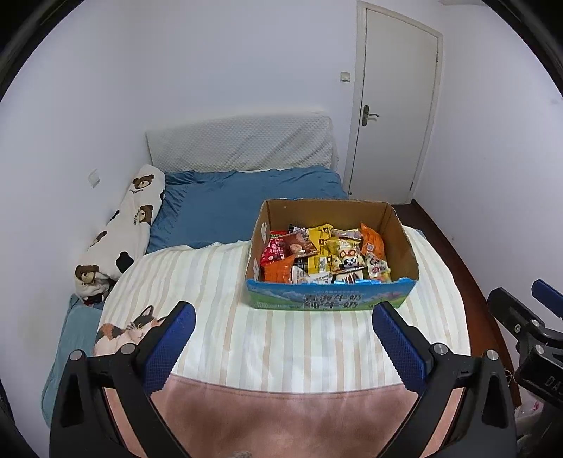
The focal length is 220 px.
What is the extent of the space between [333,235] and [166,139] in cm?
160.2

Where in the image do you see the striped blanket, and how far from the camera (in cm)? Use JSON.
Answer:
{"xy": [225, 282], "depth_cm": 49.4}

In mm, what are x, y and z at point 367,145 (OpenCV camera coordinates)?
(768, -846, 1733)

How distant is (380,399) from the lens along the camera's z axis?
29.1cm

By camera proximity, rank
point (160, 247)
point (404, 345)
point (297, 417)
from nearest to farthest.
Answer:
point (404, 345), point (297, 417), point (160, 247)

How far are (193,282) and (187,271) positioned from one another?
34mm

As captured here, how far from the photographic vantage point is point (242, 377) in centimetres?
34.0

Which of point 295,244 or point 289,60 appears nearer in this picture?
point 295,244

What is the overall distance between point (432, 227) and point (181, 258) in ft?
7.514

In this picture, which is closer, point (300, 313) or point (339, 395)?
point (339, 395)

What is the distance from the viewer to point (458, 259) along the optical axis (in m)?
1.539

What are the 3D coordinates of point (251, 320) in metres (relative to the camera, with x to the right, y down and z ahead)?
(-0.066, 0.171, 0.428)

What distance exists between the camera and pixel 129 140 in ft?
3.863

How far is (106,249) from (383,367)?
120.1 centimetres

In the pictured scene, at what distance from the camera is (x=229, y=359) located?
0.362 m

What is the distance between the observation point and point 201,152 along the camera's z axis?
1565 mm

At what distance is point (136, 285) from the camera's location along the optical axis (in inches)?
18.16

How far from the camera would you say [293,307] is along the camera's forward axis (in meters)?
0.437
